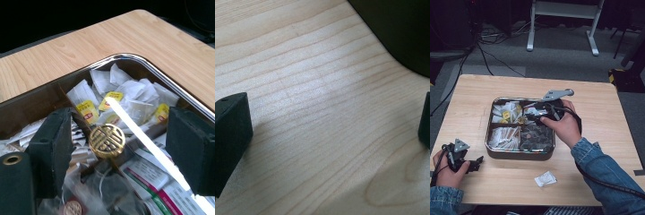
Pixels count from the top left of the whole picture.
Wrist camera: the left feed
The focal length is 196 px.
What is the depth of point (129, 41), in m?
0.423
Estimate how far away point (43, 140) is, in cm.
7.1
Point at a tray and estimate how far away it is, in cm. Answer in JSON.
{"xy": [129, 58], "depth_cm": 29.2}
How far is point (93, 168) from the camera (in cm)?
19.3
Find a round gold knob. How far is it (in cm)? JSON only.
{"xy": [107, 140], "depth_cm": 17.8}
